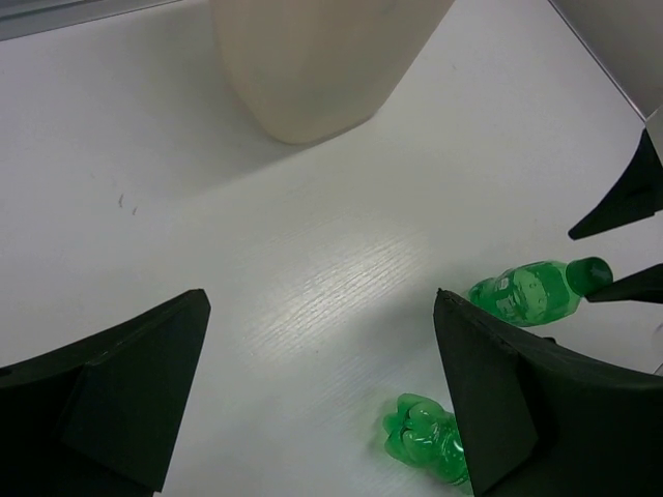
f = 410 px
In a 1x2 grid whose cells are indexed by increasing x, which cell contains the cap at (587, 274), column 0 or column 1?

column 1

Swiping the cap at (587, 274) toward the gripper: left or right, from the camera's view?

left

